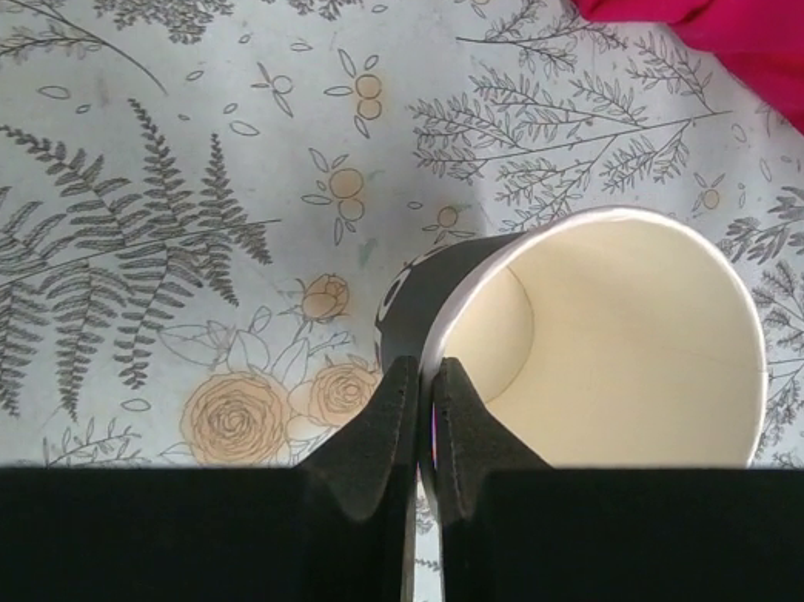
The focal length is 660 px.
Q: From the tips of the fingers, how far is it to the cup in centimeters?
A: 7.2 cm.
